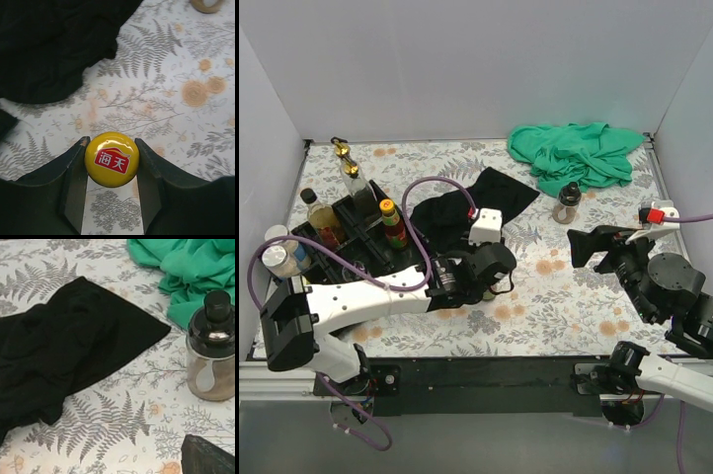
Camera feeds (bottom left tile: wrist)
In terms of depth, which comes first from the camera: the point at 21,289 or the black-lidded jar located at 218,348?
black-lidded jar located at 218,348
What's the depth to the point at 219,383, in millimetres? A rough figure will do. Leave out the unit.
489
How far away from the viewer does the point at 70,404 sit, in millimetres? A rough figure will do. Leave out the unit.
547
